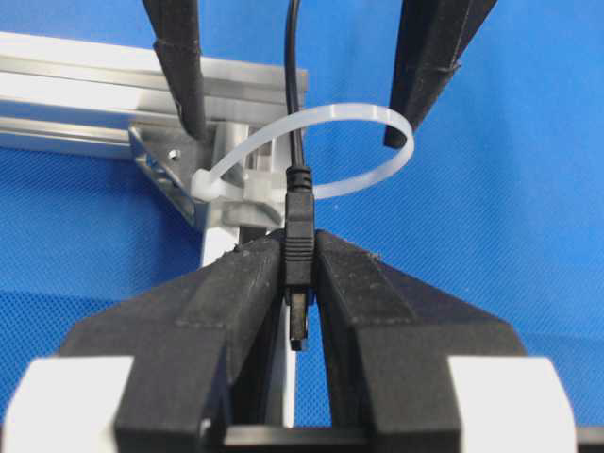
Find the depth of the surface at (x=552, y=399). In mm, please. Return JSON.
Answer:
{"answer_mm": 64}
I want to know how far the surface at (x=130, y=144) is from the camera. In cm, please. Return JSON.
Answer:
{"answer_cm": 20.7}
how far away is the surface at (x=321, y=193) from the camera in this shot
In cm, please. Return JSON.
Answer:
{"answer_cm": 18.4}
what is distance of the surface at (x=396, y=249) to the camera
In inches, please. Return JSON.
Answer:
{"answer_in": 8.7}
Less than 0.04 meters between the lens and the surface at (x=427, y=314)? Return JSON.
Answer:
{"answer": false}
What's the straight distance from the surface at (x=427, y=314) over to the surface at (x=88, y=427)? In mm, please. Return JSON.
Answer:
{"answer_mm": 44}
